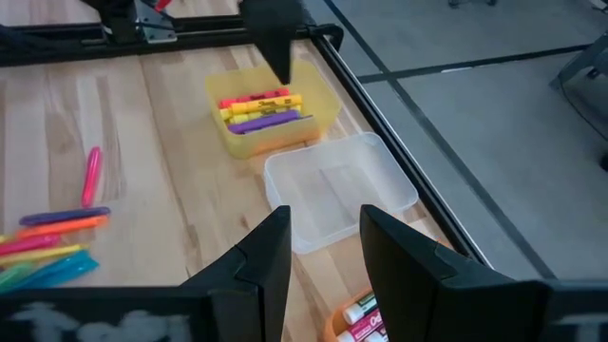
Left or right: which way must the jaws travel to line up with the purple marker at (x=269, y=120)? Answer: Left
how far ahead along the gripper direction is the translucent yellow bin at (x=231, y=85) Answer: Roughly 42.1 centimeters
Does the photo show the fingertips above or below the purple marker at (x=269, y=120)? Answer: Below
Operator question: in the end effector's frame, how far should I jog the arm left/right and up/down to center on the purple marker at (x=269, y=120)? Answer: Left 6.4 centimeters / down 4.4 centimeters
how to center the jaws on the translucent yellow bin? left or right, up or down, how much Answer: Left 12.7 centimeters / up 0.6 centimeters
